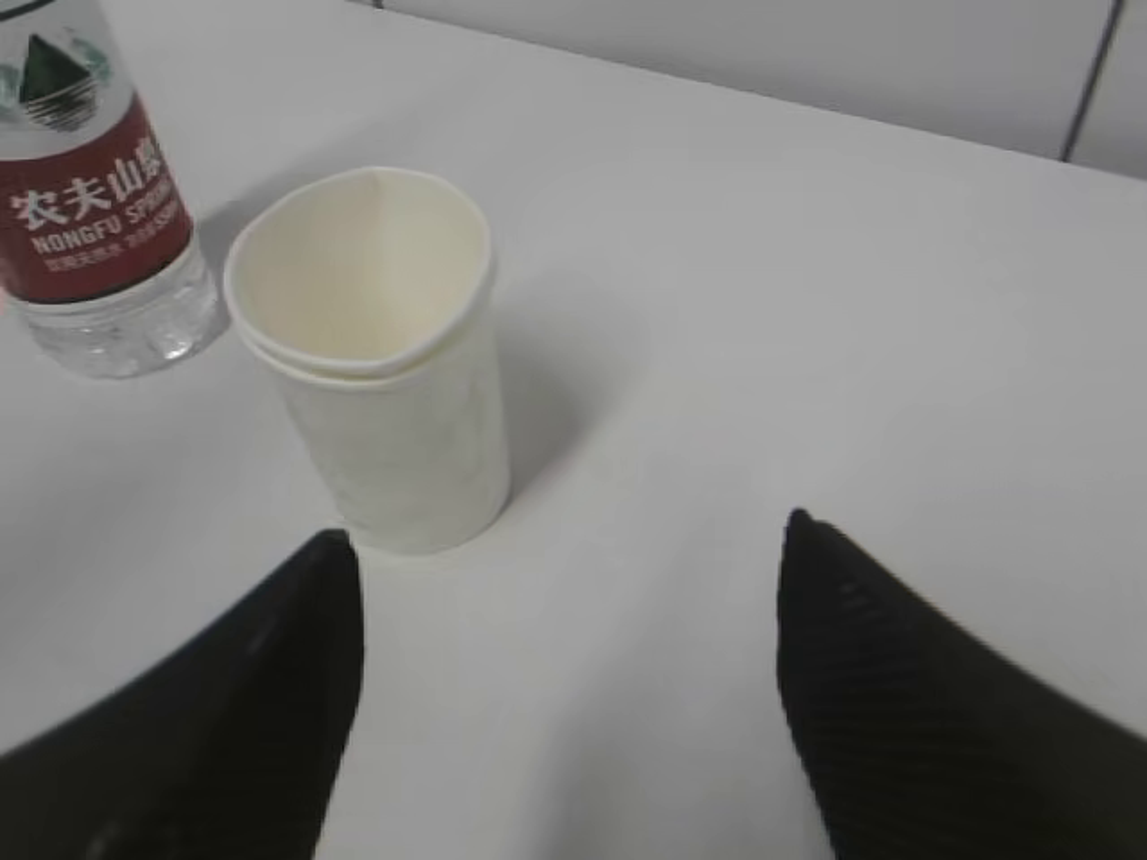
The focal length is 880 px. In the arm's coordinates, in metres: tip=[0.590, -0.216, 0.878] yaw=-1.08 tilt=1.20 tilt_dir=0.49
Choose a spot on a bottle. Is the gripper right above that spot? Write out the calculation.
Bottle: at (104, 276)
Spot straight below the gripper: (563, 855)
Gap right in the image ≈ -0.148 m
Gap up in the image ≈ 0.168 m
Image right, in the arm's axes = (cos(yaw), sin(yaw)) = (cos(-1.08), sin(-1.08)) = (0.471, -0.882)
Image up, in the arm's axes = (-sin(yaw), cos(yaw)) = (0.882, 0.471)
Move = gap right · image right + gap up · image up = -0.148 · (0.471, -0.882) + 0.168 · (0.882, 0.471) = (0.078, 0.210) m
Target = tip + move = (0.590, -0.216) + (0.078, 0.210) = (0.668, -0.006) m
Distance to move = √(0.078² + 0.210²) = 0.224 m
Lined up (within 0.02 m)? 0.224 ≥ 0.02, so no
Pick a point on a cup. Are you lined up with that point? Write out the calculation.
Cup: at (361, 282)
Spot straight below the gripper: (563, 855)
Gap right in the image ≈ -0.055 m
Gap up in the image ≈ 0.129 m
Image right, in the arm's axes = (cos(yaw), sin(yaw)) = (cos(-1.08), sin(-1.08)) = (0.471, -0.882)
Image up, in the arm's axes = (-sin(yaw), cos(yaw)) = (0.882, 0.471)
Move = gap right · image right + gap up · image up = -0.055 · (0.471, -0.882) + 0.129 · (0.882, 0.471) = (0.088, 0.109) m
Target = tip + move = (0.590, -0.216) + (0.088, 0.109) = (0.678, -0.107) m
Distance to move = √(0.088² + 0.109²) = 0.140 m
Lined up (within 0.02 m)? 0.140 ≥ 0.02, so no
